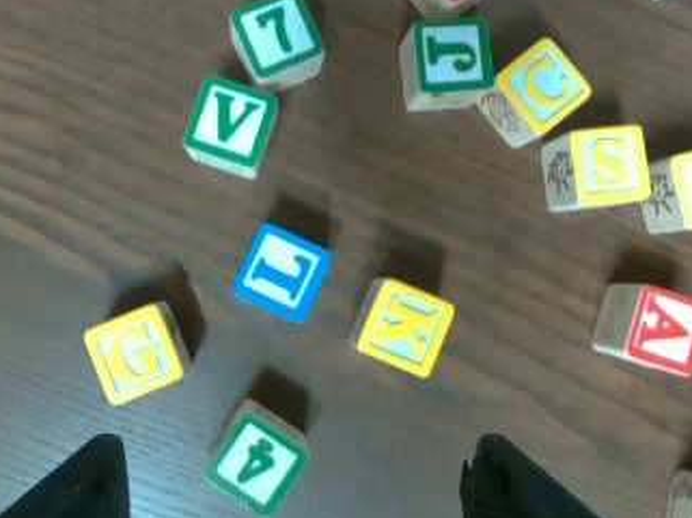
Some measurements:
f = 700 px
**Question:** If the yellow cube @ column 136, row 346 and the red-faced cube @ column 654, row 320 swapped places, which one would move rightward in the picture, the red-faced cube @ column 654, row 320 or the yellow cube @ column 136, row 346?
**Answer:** the yellow cube

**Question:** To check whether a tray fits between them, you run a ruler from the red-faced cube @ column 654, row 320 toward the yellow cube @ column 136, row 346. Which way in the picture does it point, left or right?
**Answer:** left

